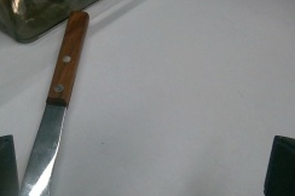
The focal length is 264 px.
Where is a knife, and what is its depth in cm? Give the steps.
Position in the image: (54, 121)
Edges: (35, 140), (58, 146)
Size in pixels = √((58 − 35)² + (146 − 140)²) = 24 px
Real size ≈ 1.4 cm
Distance from the camera = focal length × real size ÷ size in pixels = 264 × 1.4 ÷ 24 = 15.4 cm
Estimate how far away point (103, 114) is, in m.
0.167
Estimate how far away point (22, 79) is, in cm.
18.2
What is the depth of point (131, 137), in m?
0.158
